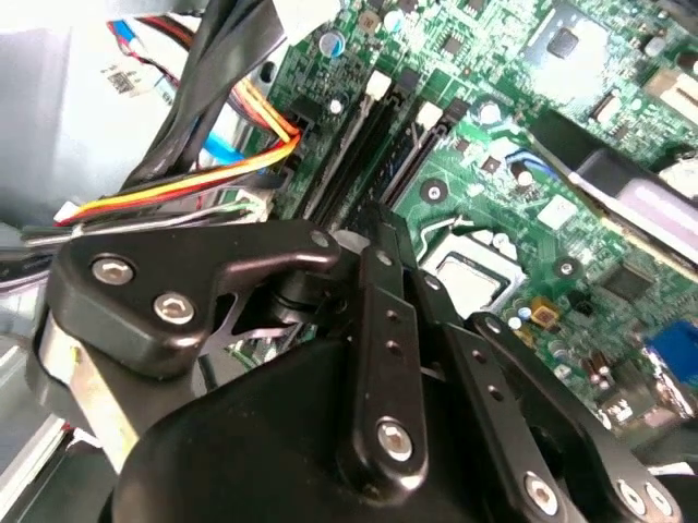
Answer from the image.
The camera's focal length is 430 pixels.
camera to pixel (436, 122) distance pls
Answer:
About 6.2 in.
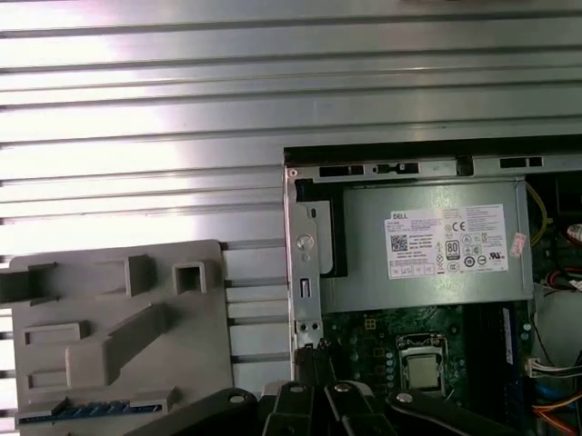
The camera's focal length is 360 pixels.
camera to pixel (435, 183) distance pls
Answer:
About 8.9 in.
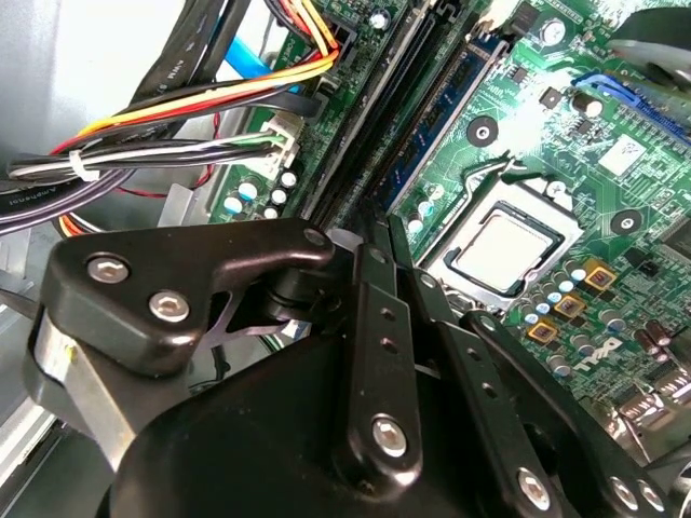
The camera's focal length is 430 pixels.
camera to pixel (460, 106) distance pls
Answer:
About 5.8 in.
